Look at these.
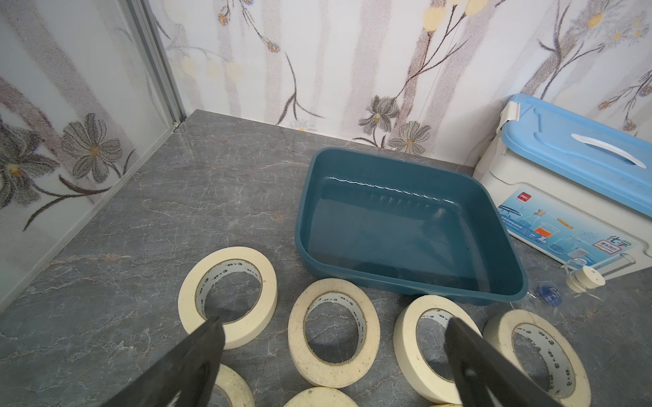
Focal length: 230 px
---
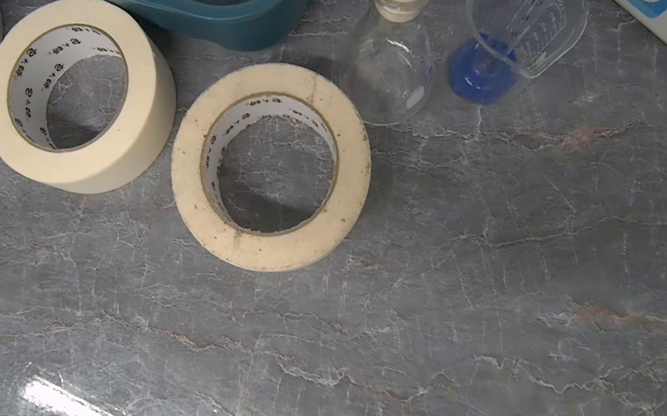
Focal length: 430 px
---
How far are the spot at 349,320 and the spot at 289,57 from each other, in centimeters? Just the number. 17.0
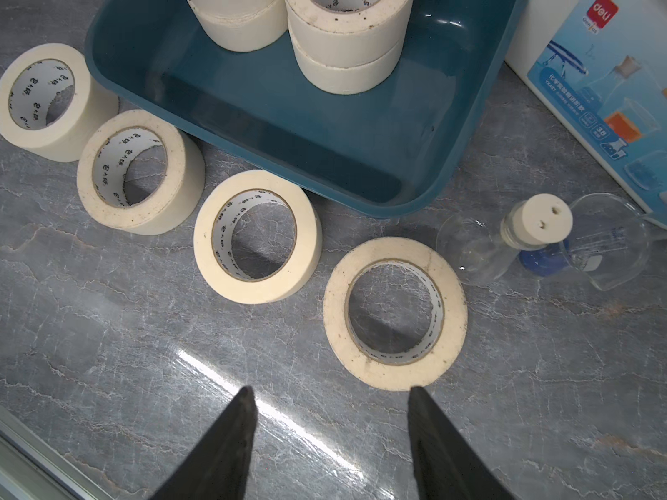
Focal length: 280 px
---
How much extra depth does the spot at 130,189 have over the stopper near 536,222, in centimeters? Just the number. 15.7
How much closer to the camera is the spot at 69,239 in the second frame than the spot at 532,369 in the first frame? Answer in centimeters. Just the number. 5.2
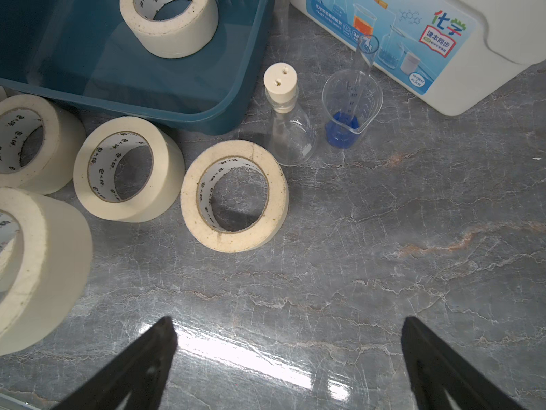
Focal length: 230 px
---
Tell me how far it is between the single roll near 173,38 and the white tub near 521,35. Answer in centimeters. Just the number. 34.8
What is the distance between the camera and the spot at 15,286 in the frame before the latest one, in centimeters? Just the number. 30.9
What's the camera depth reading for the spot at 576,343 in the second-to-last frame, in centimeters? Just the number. 25.3
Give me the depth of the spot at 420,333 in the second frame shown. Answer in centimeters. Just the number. 27.3
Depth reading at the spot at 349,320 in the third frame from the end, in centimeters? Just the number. 27.3
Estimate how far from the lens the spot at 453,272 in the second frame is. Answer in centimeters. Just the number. 27.9
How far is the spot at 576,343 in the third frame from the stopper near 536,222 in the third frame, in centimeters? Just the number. 16.8
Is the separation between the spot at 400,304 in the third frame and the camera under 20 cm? no
